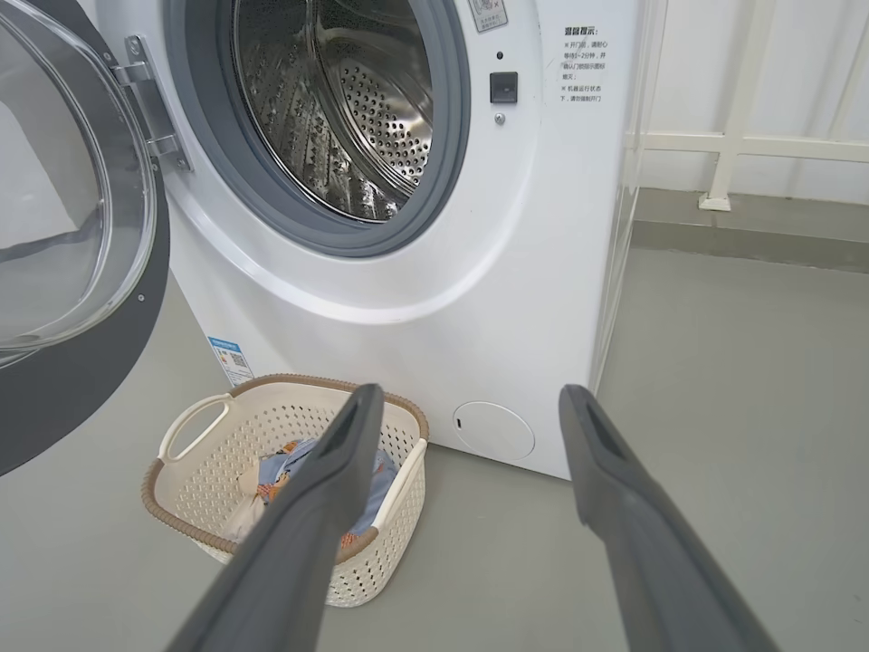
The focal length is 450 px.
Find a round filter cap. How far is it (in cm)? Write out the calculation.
Location: (493, 429)
Edge pixels: (452, 418), (535, 444)
Span in the image = sqrt((535 - 452)^2 + (444 - 418)^2) = 87 px
True span: about 10.6 cm
Depth = focal length * true span / span in the image = 450 * 10.6 / 87 = 54.8 cm
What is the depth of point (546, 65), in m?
0.30
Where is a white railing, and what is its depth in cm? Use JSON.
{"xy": [827, 150], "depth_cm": 89.5}
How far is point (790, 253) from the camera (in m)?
0.93
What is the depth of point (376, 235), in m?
0.46
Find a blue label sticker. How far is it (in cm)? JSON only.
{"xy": [232, 358], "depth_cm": 69.4}
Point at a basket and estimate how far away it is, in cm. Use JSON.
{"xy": [185, 490], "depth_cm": 50.3}
